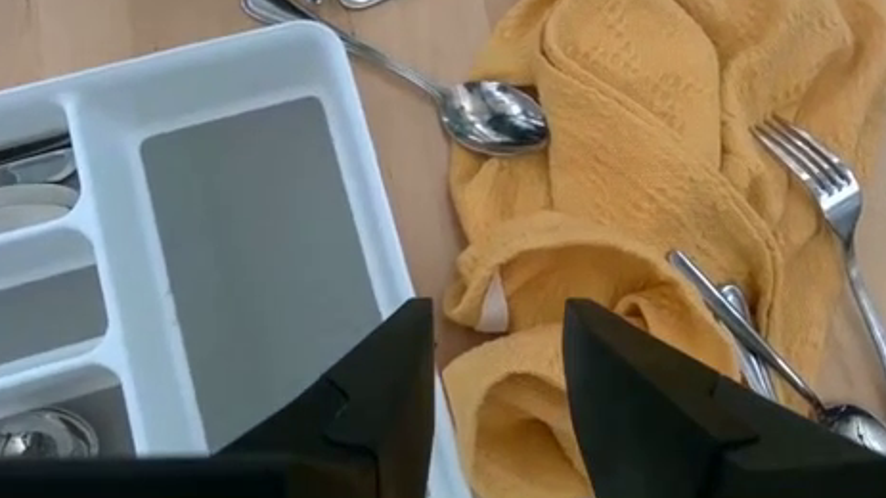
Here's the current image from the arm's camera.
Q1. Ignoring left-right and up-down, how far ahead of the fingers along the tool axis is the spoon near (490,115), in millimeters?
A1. It's 219 mm.

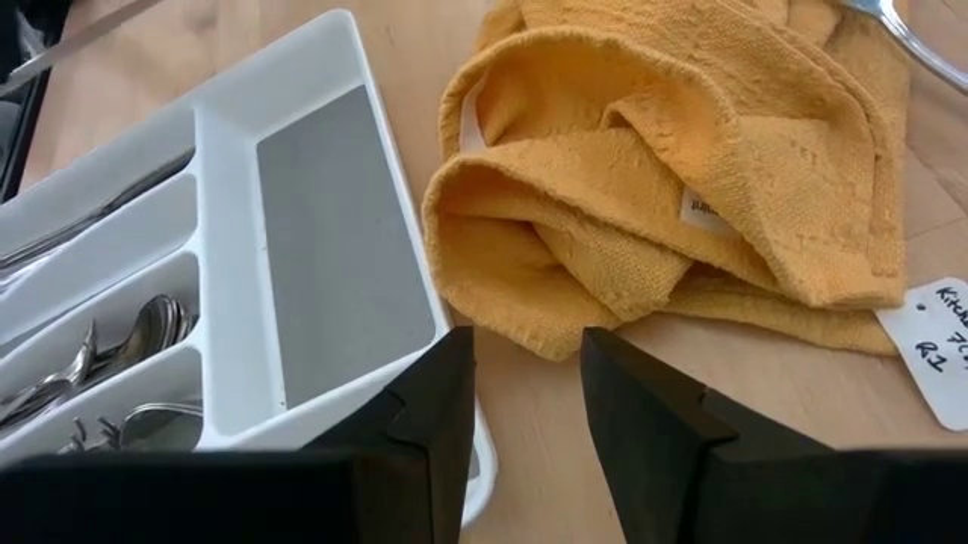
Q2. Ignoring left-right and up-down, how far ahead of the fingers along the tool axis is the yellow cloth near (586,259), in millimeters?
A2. It's 90 mm.

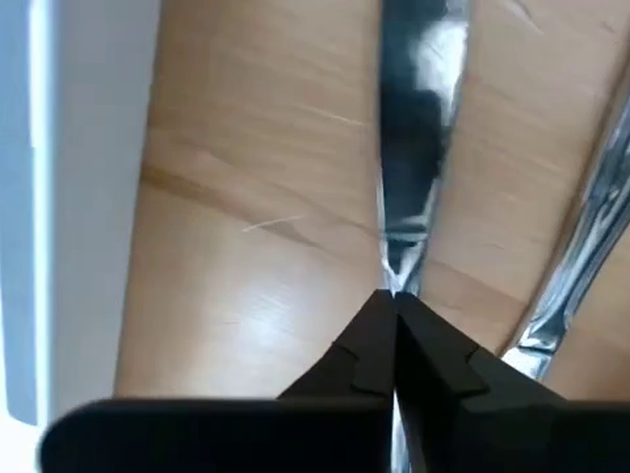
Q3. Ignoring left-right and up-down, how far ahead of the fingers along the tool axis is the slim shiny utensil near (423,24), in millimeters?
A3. It's 7 mm.

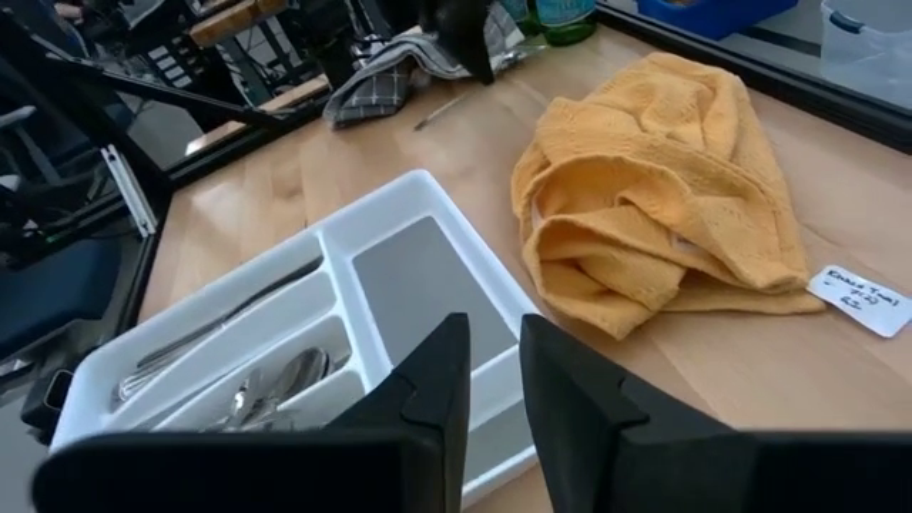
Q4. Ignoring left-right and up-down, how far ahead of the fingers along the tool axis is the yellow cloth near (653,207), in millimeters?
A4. It's 217 mm.

